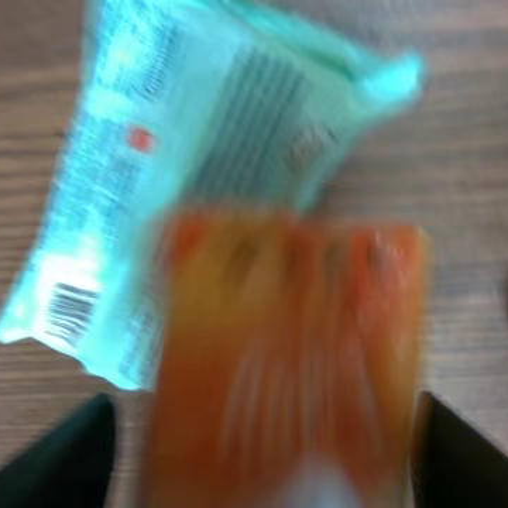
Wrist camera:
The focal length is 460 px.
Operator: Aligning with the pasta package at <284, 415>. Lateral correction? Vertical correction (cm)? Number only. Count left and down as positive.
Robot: -0.6, -1.8
